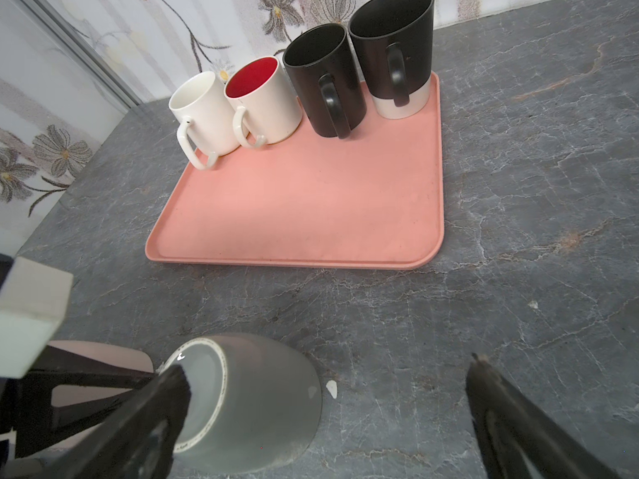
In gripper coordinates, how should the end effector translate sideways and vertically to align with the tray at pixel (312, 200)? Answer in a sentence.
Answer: Aligning the claw with the tray at pixel (312, 200) in the gripper's frame takes 0.5 inches to the left and 1.7 inches down.
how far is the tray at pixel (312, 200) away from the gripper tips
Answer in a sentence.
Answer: The distance from the fingertips to the tray at pixel (312, 200) is 9.9 inches.
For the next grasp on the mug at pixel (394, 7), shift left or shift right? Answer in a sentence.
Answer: With respect to the fingers, the mug at pixel (394, 7) is located on the right.
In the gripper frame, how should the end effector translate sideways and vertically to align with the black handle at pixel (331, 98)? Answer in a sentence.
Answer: The in-plane displacement from the gripper axis to the black handle at pixel (331, 98) amounts to 0.3 inches to the right and 2.4 inches up.
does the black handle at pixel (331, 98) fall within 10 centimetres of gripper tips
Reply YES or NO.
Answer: NO
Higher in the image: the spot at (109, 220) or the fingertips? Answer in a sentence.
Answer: In the image, the spot at (109, 220) appears higher than the fingertips.
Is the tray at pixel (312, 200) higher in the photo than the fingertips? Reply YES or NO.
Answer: YES.
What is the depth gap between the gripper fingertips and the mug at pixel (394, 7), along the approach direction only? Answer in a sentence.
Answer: Only counting the approach direction, the mug at pixel (394, 7) is forward of the fingertip plane by 12.5 inches.
